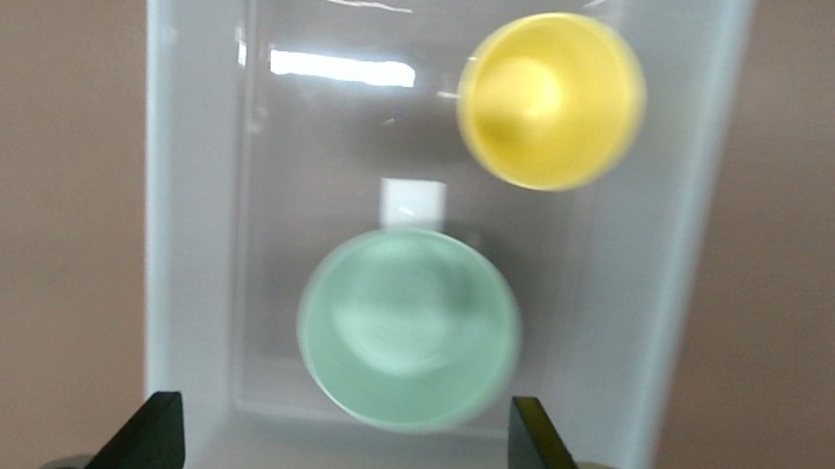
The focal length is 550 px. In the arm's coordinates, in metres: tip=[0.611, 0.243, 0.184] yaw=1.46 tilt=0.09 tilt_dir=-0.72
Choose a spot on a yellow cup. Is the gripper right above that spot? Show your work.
Yellow cup: pixel (552, 87)
Where the gripper would land: (382, 270)
Offset right in the picture ≈ 0.101 m
Offset up in the picture ≈ 0.109 m
Picture right, in the arm's axes = (cos(yaw), sin(yaw)) = (cos(1.46), sin(1.46)) = (0.111, 0.994)
Picture up, in the arm's axes = (-sin(yaw), cos(yaw)) = (-0.994, 0.111)
Move = offset right × picture right + offset up × picture up = 0.101 × (0.111, 0.994) + 0.109 × (-0.994, 0.111) = (-0.097, 0.112) m
New position = tip + move = (0.611, 0.243) + (-0.097, 0.112) = (0.514, 0.355) m
Distance to move = √((-0.097)² + 0.112²) = 0.148 m
Lined up (within 0.02 m)? 0.148 ≥ 0.02, so no
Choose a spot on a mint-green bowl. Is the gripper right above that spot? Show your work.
Mint-green bowl: pixel (409, 327)
Where the gripper would land: (382, 270)
Offset right in the picture ≈ 0.016 m
Offset up in the picture ≈ -0.037 m
Picture right, in the arm's axes = (cos(yaw), sin(yaw)) = (cos(1.46), sin(1.46)) = (0.111, 0.994)
Picture up, in the arm's axes = (-sin(yaw), cos(yaw)) = (-0.994, 0.111)
Move = offset right × picture right + offset up × picture up = 0.016 × (0.111, 0.994) + (-0.037) × (-0.994, 0.111) = (0.039, 0.012) m
New position = tip + move = (0.611, 0.243) + (0.039, 0.012) = (0.650, 0.255) m
Distance to move = √(0.039² + 0.012²) = 0.041 m
Lined up (within 0.02 m)? 0.041 ≥ 0.02, so no
